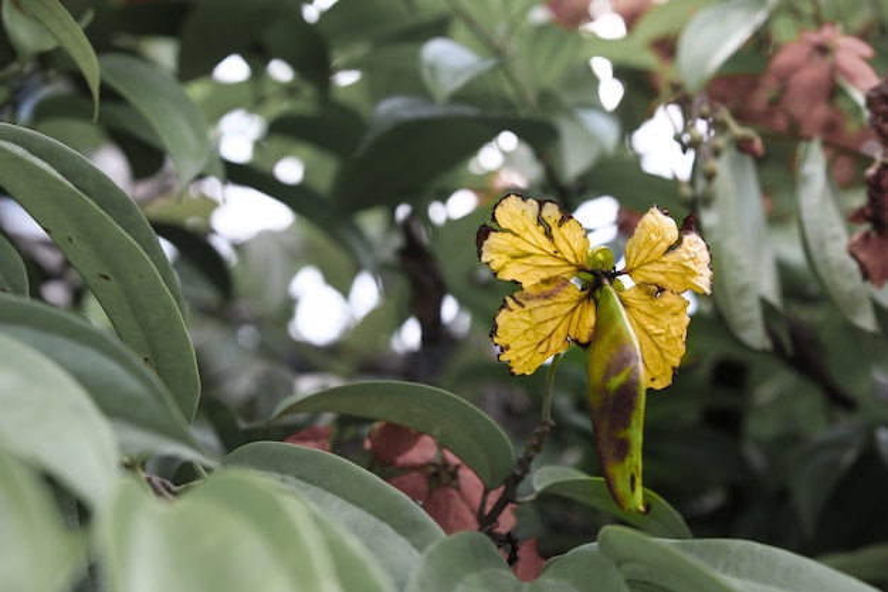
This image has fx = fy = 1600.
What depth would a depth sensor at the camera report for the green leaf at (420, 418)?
~47.6 centimetres.
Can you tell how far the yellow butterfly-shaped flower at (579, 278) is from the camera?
~46.9 centimetres.
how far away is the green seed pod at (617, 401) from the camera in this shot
~42.6 centimetres.
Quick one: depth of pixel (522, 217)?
~46.3 centimetres.
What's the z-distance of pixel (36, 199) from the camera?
~41.0 centimetres.
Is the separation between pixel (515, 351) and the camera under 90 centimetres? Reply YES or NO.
YES.
